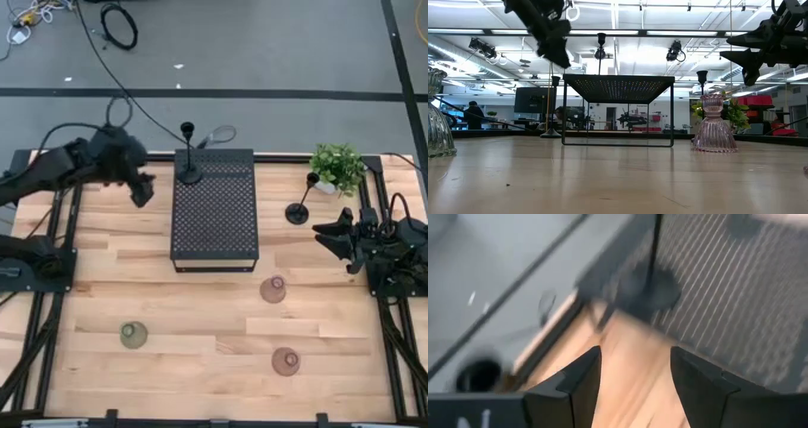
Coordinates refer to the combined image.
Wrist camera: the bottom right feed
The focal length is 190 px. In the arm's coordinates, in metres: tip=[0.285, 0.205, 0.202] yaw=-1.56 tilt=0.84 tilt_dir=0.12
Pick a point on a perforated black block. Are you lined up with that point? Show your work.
Perforated black block: pixel (737, 292)
Spot straight below the gripper: (643, 398)
Gap right in the picture ≈ 0.106 m
Gap up in the picture ≈ 0.089 m
Picture right, in the arm's axes = (cos(yaw), sin(yaw)) = (cos(-1.56), sin(-1.56)) = (0.011, -1.000)
Picture up, in the arm's axes = (-sin(yaw), cos(yaw)) = (1.000, 0.011)
Move = gap right × picture right + gap up × picture up = 0.106 × (0.011, -1.000) + 0.089 × (1.000, 0.011) = (0.090, -0.105) m
Goal = tip + move = (0.285, 0.205) + (0.090, -0.105) = (0.375, 0.100) m
Length of the move = √(0.090² + (-0.105)²) = 0.138 m
Lined up (within 0.02 m)? 0.138 ≥ 0.02, so no
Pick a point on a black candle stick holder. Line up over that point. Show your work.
Black candle stick holder: pixel (654, 279)
Spot straight below the gripper: (643, 398)
Gap right in the picture ≈ 0.019 m
Gap up in the picture ≈ 0.097 m
Picture right, in the arm's axes = (cos(yaw), sin(yaw)) = (cos(-1.56), sin(-1.56)) = (0.011, -1.000)
Picture up, in the arm's axes = (-sin(yaw), cos(yaw)) = (1.000, 0.011)
Move = gap right × picture right + gap up × picture up = 0.019 × (0.011, -1.000) + 0.097 × (1.000, 0.011) = (0.097, -0.018) m
Goal = tip + move = (0.285, 0.205) + (0.097, -0.018) = (0.382, 0.187) m
Length of the move = √(0.097² + (-0.018)²) = 0.099 m
Lined up before moving (within 0.02 m)? 0.099 ≥ 0.02, so no
